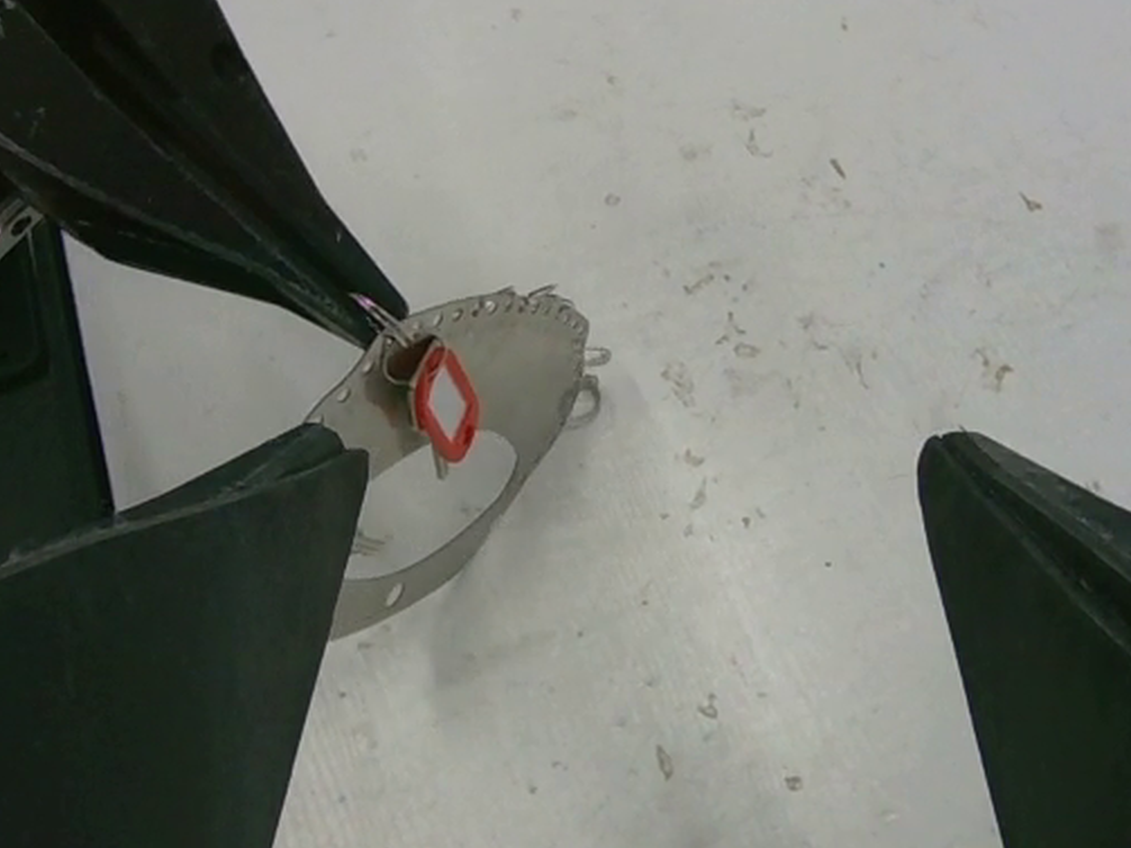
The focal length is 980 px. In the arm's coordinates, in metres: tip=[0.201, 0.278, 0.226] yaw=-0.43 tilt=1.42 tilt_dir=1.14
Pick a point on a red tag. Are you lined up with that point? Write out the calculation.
Red tag: at (441, 385)
Where the gripper would land, going straight down: (647, 715)
Gap right in the image ~ -0.055 m
Gap up in the image ~ 0.063 m
Image right, in the arm's axes = (cos(yaw), sin(yaw)) = (cos(-0.43), sin(-0.43)) = (0.909, -0.417)
Image up, in the arm's axes = (-sin(yaw), cos(yaw)) = (0.417, 0.909)
Move = gap right * image right + gap up * image up = -0.055 * (0.909, -0.417) + 0.063 * (0.417, 0.909) = (-0.024, 0.080) m
Goal = tip + move = (0.201, 0.278) + (-0.024, 0.080) = (0.177, 0.358) m
Distance to move = sqrt((-0.024)**2 + 0.080**2) = 0.084 m
Lined up (within 0.02 m)? 0.084 >= 0.02, so no
